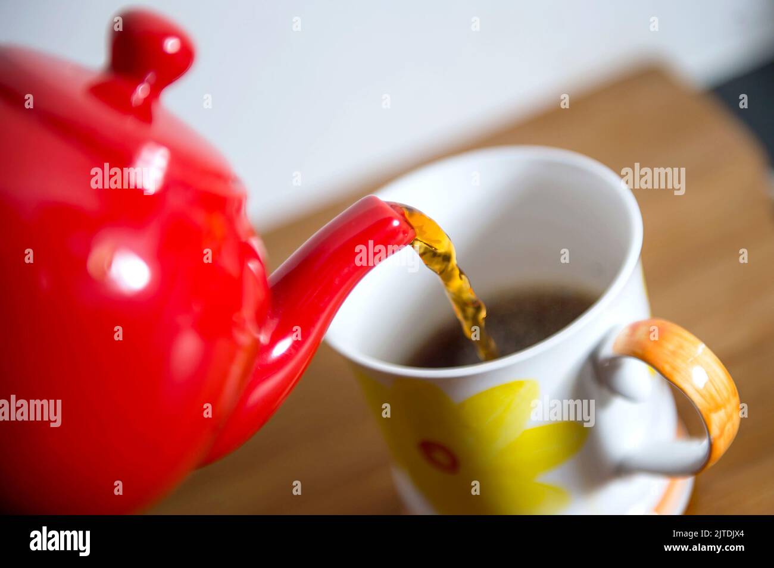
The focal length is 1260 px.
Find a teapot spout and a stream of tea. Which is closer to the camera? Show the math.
Teapot spout: pixel (310, 307), depth ≈ 30.7 cm
Stream of tea: pixel (451, 279), depth ≈ 36.3 cm
Comparison: 30.7 < 36.3
Closer to the camera: teapot spout
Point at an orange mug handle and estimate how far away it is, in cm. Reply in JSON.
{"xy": [689, 381], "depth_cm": 32.3}
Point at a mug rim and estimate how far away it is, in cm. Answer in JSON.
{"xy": [562, 332], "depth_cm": 33.0}
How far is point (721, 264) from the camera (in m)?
0.442
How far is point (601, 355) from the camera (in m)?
0.335
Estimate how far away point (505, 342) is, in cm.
41.5
